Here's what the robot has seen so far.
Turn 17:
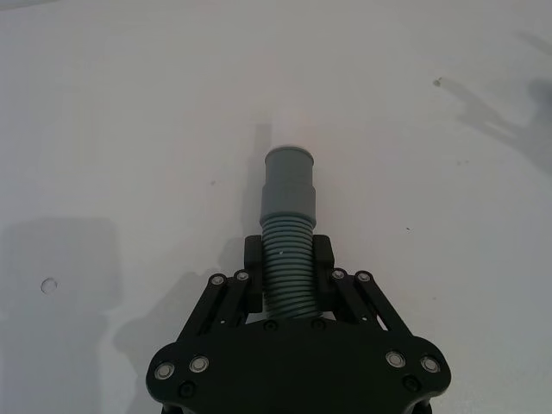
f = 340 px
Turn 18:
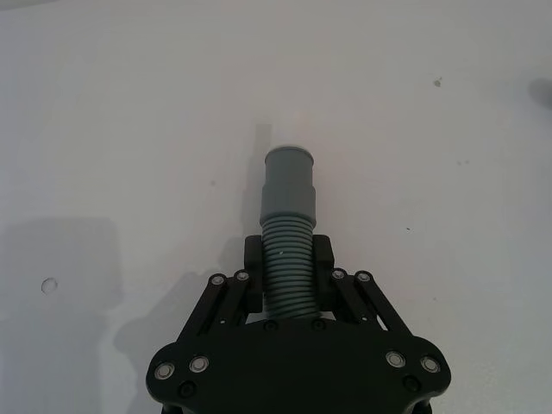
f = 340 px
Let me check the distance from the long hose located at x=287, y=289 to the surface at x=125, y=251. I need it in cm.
Around 7.2 cm.

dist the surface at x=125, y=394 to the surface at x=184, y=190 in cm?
approx 8.6 cm

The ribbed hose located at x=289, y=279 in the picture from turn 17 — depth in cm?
It's roughly 15.0 cm from the lens.

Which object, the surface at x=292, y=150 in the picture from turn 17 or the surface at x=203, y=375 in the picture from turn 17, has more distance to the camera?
The surface at x=292, y=150 in the picture from turn 17 is farther.

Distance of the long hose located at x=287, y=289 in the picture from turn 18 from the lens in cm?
I'd estimate 15.0 cm.

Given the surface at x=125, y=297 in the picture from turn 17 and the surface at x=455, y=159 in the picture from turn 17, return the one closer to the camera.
The surface at x=125, y=297 in the picture from turn 17, it seems.

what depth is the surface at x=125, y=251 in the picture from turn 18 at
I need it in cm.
14.5 cm or so.

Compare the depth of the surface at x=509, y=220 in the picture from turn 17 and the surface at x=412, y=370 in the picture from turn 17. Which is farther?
It would be the surface at x=509, y=220 in the picture from turn 17.

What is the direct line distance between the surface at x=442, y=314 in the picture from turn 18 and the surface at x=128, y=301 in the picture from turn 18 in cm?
It comes to 13.3 cm.

